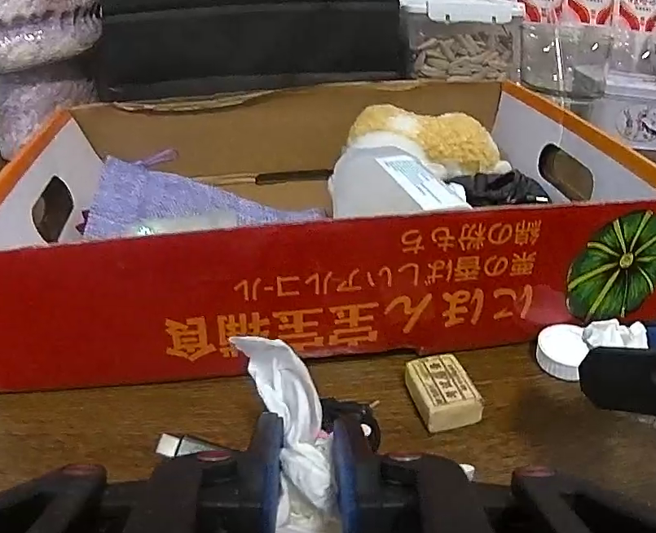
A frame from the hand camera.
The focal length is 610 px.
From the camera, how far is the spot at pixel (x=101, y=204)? Maybe 31.3 cm.
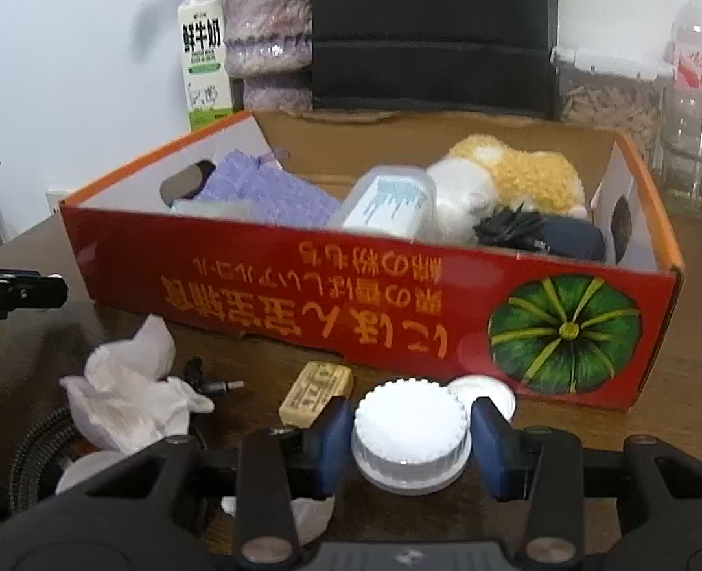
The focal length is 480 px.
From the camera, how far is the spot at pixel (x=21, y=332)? Maybe 27.6 cm.
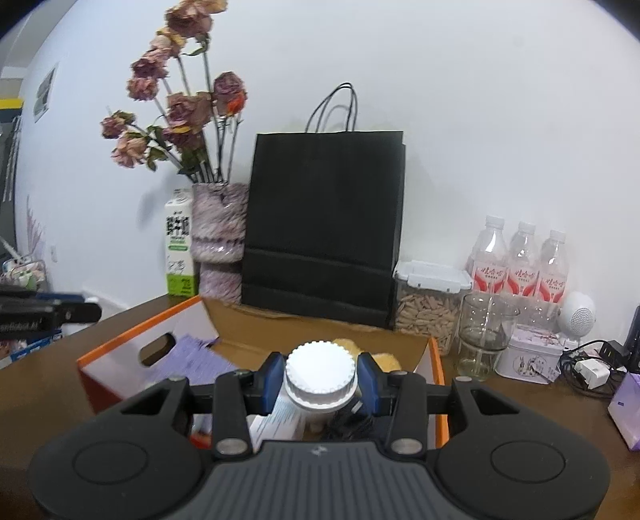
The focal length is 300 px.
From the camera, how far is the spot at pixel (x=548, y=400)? Maybe 30.9 cm.
